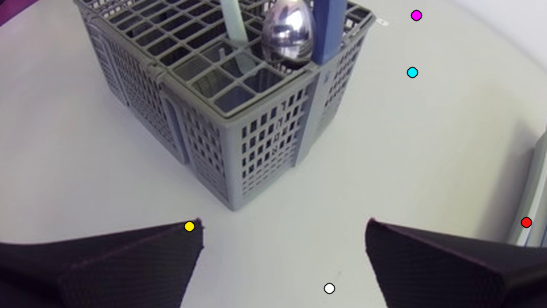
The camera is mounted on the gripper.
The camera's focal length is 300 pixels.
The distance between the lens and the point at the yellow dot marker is 106mm.
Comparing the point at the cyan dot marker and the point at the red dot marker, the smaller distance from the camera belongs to the point at the red dot marker.
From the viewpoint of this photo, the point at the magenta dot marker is 445mm away.
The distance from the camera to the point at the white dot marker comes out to 206mm.
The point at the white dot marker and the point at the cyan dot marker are 288mm apart.
